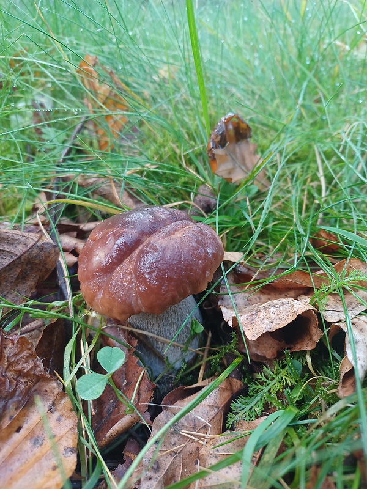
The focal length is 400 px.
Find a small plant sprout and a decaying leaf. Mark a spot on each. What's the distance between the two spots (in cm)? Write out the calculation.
Small plant sprout: at (101, 380), depth ~ 16.6 cm
Decaying leaf: at (129, 388), depth ~ 18.9 cm
Gap across the image ~ 1.5 cm
Depth gap = 18.9 - 16.6 = 2.3 cm
Total distance = sqrt(gap across the image**2 + depth gap**2) = sqrt(1.5**2 + 2.3**2) = 2.7 cm
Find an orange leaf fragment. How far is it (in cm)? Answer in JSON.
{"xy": [104, 99], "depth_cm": 31.6}
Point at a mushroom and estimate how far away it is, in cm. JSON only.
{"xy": [150, 274], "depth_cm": 16.8}
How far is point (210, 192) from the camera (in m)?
0.264
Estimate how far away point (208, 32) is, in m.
0.378
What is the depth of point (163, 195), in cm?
26.1
